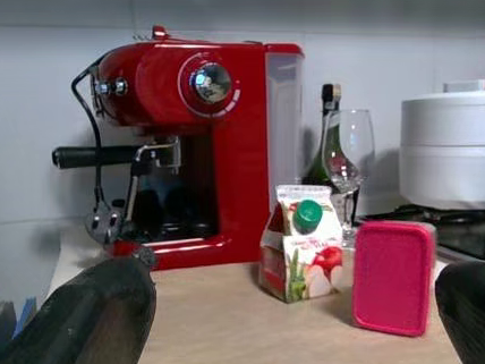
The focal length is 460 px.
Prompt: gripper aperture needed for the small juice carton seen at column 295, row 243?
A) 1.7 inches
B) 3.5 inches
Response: B) 3.5 inches

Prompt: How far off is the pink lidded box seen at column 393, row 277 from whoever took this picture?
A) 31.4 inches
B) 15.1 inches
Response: B) 15.1 inches

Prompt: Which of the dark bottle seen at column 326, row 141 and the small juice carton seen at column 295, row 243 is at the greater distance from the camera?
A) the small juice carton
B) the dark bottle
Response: B) the dark bottle

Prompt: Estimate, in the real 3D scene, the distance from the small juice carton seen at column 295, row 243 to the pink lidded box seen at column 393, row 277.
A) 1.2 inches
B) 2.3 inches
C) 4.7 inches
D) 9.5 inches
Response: C) 4.7 inches

